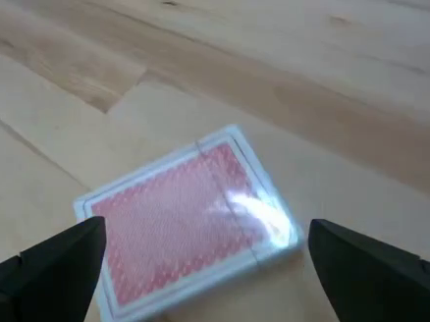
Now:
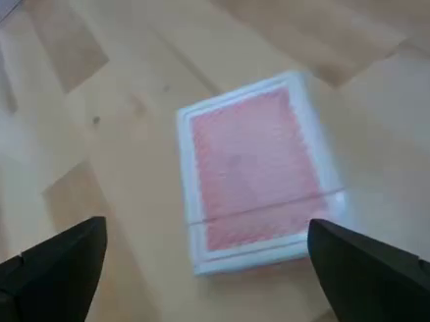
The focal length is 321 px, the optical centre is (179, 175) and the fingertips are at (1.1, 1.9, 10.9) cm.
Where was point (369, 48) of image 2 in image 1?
[125, 78]
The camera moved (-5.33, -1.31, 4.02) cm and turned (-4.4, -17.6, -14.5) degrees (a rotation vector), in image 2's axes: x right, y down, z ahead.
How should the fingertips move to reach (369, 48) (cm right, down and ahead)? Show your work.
Match in image 1: (125, 78)
Lens distortion: small
Without the rotation = (125, 78) rotated by (4.4, 17.6, 14.5) degrees = (254, 51)
Disparity in x = 254 - 369 = -115 px
Pixels from centre = 254 - 179 = 75 px
Depth = (focal length · move right - pixels from centre · move ahead) / disparity = (321 · (-5.33) - 75 · 4.02) / (-115) = (-1710.93 - 301.5) / (-115) = -2012.43 / (-115) = 17.5 cm
Right of the camera ≈ 10.5 cm
Down from the camera ≈ -7.0 cm
From the fingertips = (right, down, depth) - fingertips = (10.5, -7.0, 17.5) - (1.1, 1.9, 10.9) = (9.4, -8.9, 6.6) cm
Between the fingers? no
